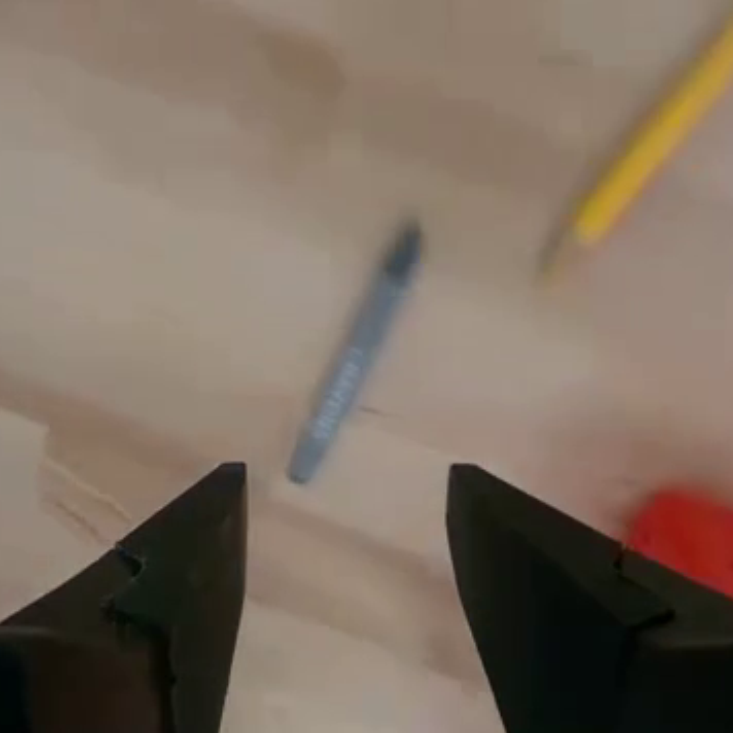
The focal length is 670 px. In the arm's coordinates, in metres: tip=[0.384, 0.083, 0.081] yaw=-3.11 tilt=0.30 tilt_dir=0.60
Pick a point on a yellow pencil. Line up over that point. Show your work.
Yellow pencil: at (668, 124)
Where the gripper would land: (407, 302)
Error right in the picture ≈ 0.051 m
Error up in the picture ≈ 0.047 m
Picture right, in the arm's axes = (cos(yaw), sin(yaw)) = (cos(-3.11), sin(-3.11)) = (-1.000, -0.032)
Picture up, in the arm's axes = (-sin(yaw), cos(yaw)) = (0.032, -1.000)
Move = error right × picture right + error up × picture up = 0.051 × (-1.000, -0.032) + 0.047 × (0.032, -1.000) = (-0.049, -0.049) m
Target = tip + move = (0.384, 0.083) + (-0.049, -0.049) = (0.335, 0.034) m
Distance to move = √((-0.049)² + (-0.049)²) = 0.069 m
Lined up before the move (within 0.02 m)? 0.069 ≥ 0.02, so no
